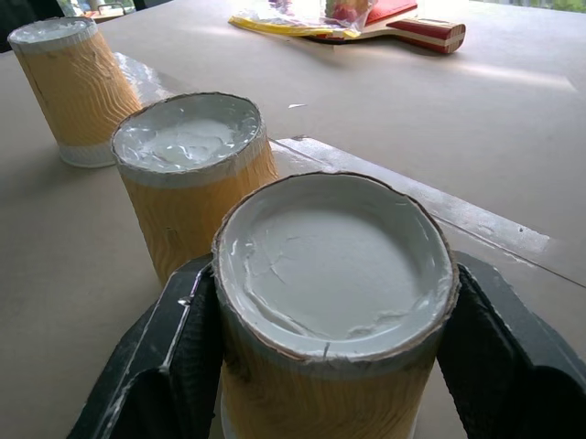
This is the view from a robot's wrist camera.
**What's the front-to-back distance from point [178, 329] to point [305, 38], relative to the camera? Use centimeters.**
Roughly 35.2 cm farther from the camera.

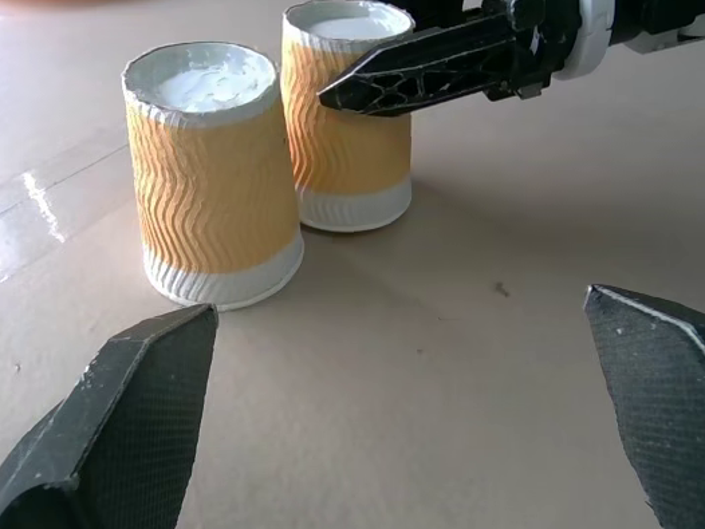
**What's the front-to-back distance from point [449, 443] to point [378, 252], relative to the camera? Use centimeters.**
Roughly 6.6 cm farther from the camera.

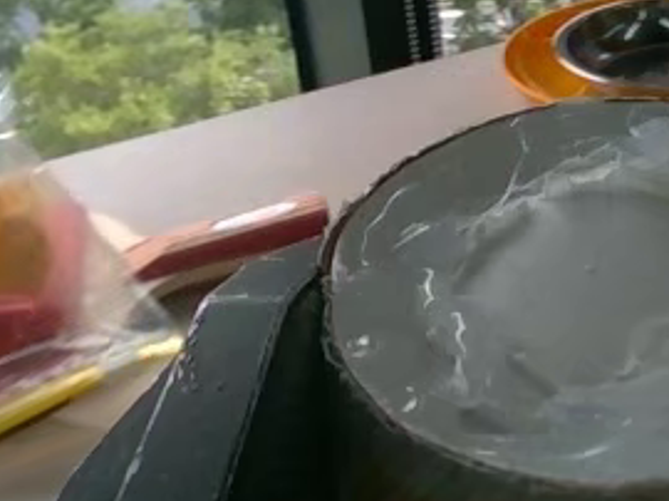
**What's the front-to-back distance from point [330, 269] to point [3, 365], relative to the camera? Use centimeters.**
Roughly 26.6 cm farther from the camera.

